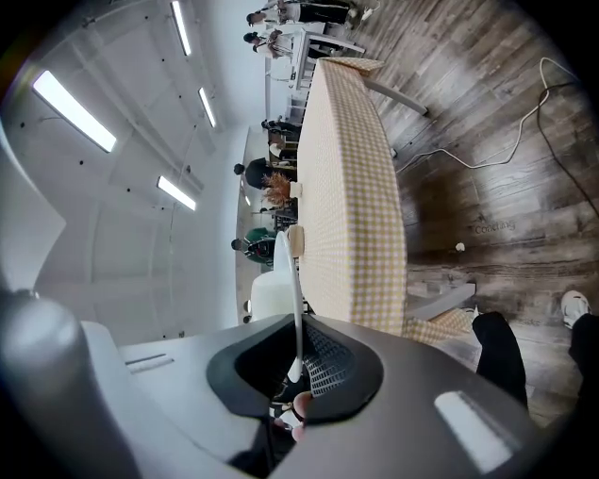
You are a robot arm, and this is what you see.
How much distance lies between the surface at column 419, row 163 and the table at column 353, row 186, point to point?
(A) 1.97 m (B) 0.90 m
B
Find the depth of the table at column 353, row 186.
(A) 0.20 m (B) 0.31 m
B
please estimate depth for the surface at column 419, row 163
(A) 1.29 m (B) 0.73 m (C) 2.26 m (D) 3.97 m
B
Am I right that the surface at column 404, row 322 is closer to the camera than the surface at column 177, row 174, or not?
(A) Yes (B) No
A
